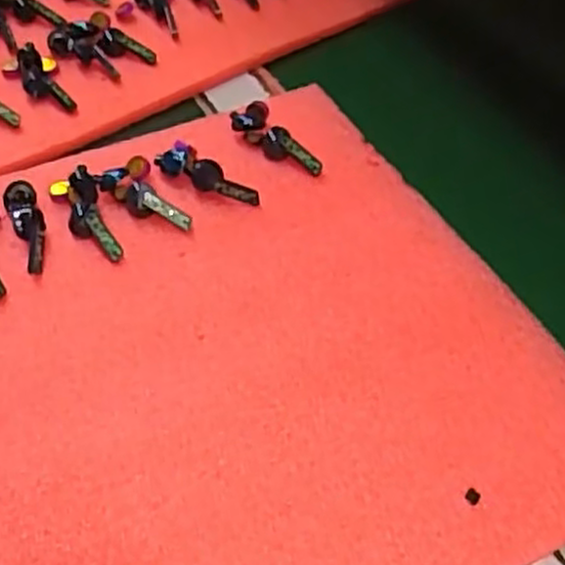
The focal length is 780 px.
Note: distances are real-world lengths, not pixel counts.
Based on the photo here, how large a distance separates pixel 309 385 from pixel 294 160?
0.434ft

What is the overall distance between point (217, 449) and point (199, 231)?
0.116 metres

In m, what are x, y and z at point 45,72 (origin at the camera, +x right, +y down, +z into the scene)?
(-0.133, -0.118, 0.431)

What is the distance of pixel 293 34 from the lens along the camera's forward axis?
48.2cm

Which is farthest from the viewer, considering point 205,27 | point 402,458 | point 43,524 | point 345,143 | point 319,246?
point 205,27

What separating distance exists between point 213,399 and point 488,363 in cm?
11.3

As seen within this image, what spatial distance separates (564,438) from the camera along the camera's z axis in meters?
0.305

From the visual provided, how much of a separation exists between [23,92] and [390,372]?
0.253 metres

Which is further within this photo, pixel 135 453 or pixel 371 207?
pixel 371 207

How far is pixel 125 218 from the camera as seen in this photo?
0.364 meters

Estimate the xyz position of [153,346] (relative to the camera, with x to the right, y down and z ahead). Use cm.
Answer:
(-5.3, 2.6, 31.7)

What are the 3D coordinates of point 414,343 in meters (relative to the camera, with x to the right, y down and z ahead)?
(0.054, 0.025, 0.327)

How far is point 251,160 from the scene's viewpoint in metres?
0.398

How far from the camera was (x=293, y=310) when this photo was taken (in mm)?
335

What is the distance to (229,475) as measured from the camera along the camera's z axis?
282 mm

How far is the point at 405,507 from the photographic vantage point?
279mm

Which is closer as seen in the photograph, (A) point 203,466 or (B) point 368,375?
(A) point 203,466

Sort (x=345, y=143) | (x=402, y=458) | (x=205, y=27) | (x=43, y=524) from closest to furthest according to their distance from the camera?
(x=43, y=524)
(x=402, y=458)
(x=345, y=143)
(x=205, y=27)

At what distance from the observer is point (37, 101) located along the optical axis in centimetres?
41.7

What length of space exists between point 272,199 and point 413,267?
7.6 centimetres

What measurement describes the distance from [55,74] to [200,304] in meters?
0.185

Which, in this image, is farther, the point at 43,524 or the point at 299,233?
the point at 299,233

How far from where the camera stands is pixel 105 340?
0.317 m
